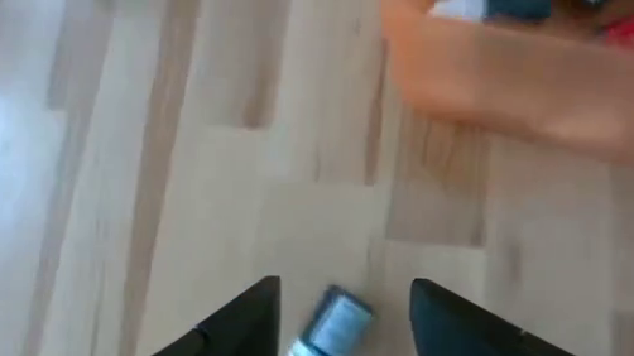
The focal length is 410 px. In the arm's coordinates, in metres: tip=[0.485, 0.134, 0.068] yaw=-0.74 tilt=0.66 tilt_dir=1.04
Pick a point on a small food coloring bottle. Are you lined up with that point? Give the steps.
Small food coloring bottle: pixel (326, 341)
Going straight down, the gripper lands at: (361, 314)
Error right in the image ≈ -0.012 m
Error up in the image ≈ -0.009 m
Image right, in the arm's axes = (cos(yaw), sin(yaw)) = (cos(-0.74), sin(-0.74)) = (0.738, -0.674)
Image up, in the arm's axes = (-sin(yaw), cos(yaw)) = (0.674, 0.738)
Move = error right · image right + error up · image up = -0.012 · (0.738, -0.674) + (-0.009) · (0.674, 0.738) = (-0.015, 0.001) m
New position = tip + move = (0.485, 0.134) + (-0.015, 0.001) = (0.470, 0.135) m
Length of the move = √((-0.015)² + 0.001²) = 0.015 m
Lined up (within 0.02 m)? 0.015 < 0.02, so yes
